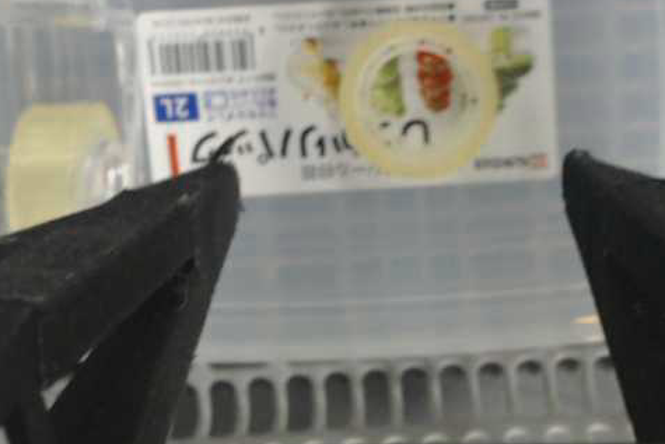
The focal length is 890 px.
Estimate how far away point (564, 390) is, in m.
0.294
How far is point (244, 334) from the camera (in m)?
0.259
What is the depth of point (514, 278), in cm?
25.6
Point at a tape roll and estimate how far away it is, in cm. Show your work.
Position in the image: (465, 98)
Endpoints: (339, 99), (497, 99)
Size in pixels = 497 − 339 = 158 px
Real size ≈ 4.4 cm
Depth = focal length × real size / size in pixels = 890 × 4.4 / 158 = 24.8 cm
